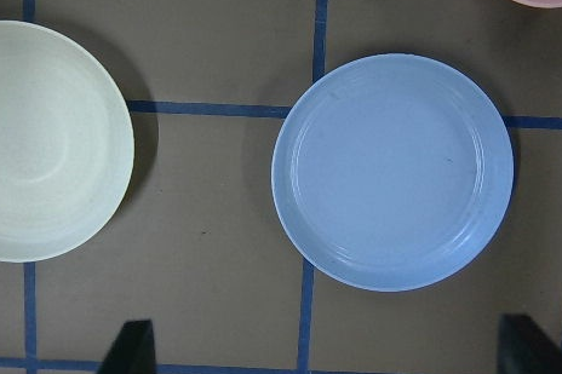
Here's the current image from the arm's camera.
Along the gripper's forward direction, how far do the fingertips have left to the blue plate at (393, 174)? 32.9 centimeters ahead.
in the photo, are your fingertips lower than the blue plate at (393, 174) Yes.
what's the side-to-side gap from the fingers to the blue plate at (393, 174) That's 8.4 centimeters right.
